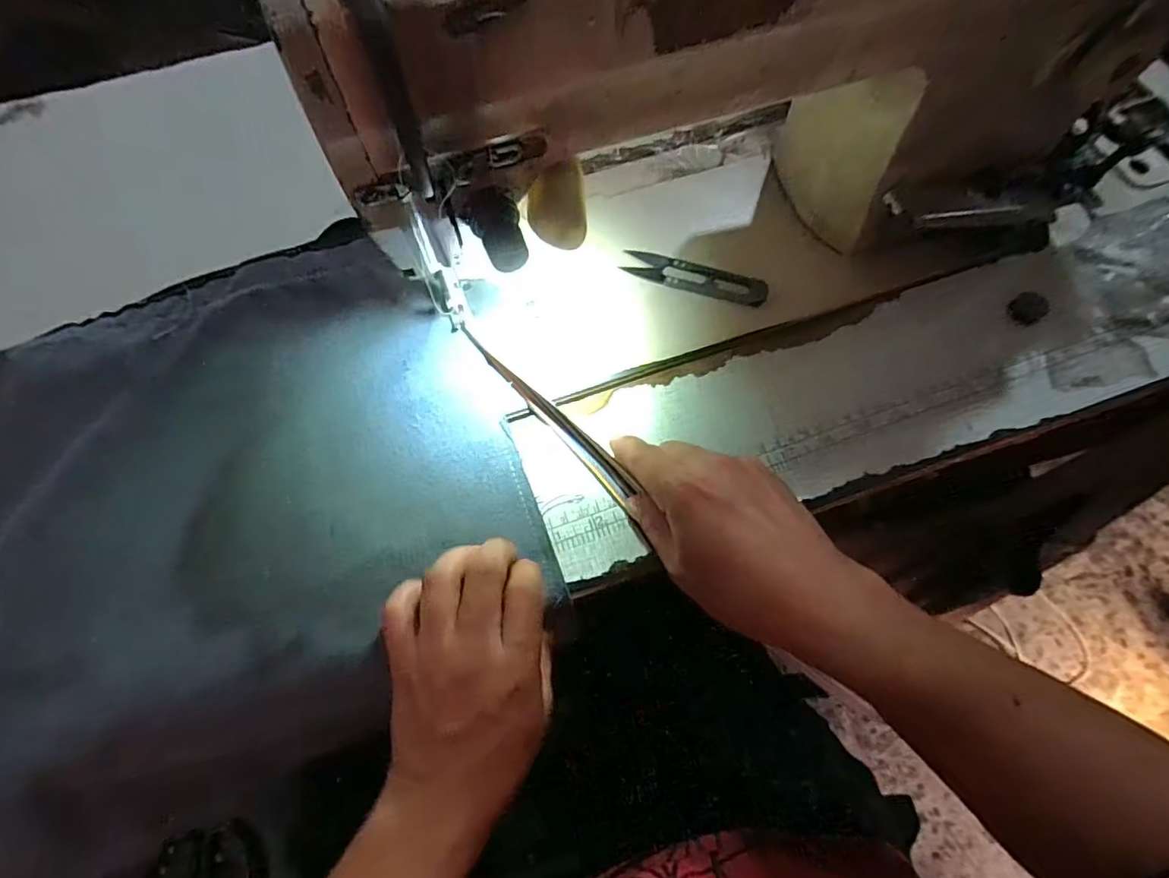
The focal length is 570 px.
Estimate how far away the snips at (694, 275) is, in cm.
40.3
